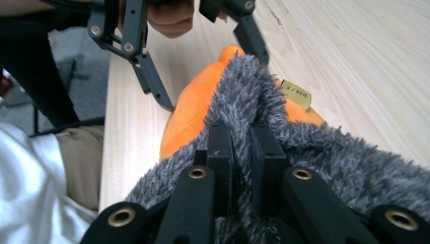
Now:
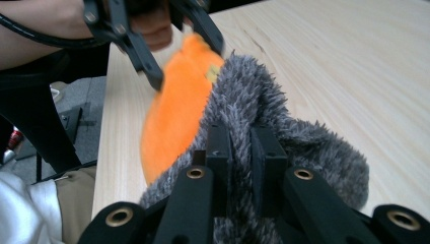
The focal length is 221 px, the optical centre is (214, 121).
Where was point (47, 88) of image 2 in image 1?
[46, 39]
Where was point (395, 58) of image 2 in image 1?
[414, 47]
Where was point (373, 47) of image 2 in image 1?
[394, 32]
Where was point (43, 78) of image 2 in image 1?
[41, 27]
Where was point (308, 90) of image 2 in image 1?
[322, 72]
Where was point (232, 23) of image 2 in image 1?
out of view
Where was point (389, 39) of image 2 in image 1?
[412, 25]
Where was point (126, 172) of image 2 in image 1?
[135, 137]
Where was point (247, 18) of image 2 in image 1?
out of view
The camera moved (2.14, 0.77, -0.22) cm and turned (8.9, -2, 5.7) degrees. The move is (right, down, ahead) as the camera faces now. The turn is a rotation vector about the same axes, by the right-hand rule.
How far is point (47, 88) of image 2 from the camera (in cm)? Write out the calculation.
Same point in image 1: (46, 39)
Lens distortion: small
With the camera's turn undone = (46, 39) rotated by (-8.9, 2, -5.7) degrees = (59, 93)
Disparity in x = 59 - 47 = 12 px
Pixels from centre = 59 - 214 = -155 px
Depth = (focal length * move right - pixels from centre * move ahead) / disparity = (221 * 2.14 - (-155) * (-0.22)) / 12 = (472.94 - 34.1) / 12 = 438.84 / 12 = 36.6 cm
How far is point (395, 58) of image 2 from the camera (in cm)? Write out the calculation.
Same point in image 1: (414, 47)
Lens distortion: small
With the camera's turn undone = (414, 47) rotated by (-8.9, 2, -5.7) degrees = (412, 63)
Disparity in x = 412 - 395 = 17 px
Pixels from centre = 412 - 214 = 198 px
Depth = (focal length * move right - pixels from centre * move ahead) / disparity = (221 * 2.14 - 198 * (-0.22)) / 17 = (472.94 - (-43.56)) / 17 = 516.5 / 17 = 30.4 cm
